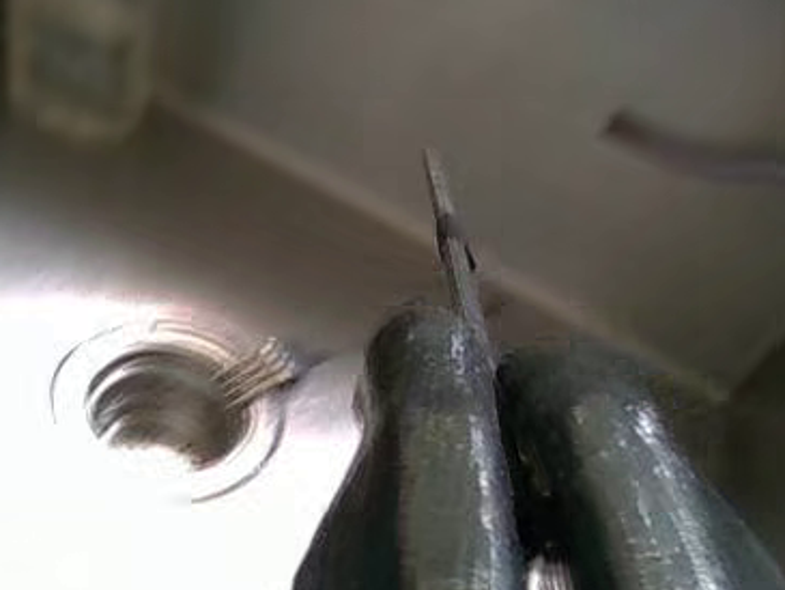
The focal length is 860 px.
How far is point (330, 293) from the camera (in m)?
0.49
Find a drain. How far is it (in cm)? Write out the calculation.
Pixel: (140, 388)
Endpoints: (69, 353), (276, 438)
Apparent size = √((276 - 69)² + (438 - 353)²) = 224 px
Actual size ≈ 10.8 cm
Depth = focal length · actual size / apparent size = 860 · 10.8 / 224 = 41.5 cm
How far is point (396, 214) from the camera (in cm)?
54.0
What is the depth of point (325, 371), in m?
0.46
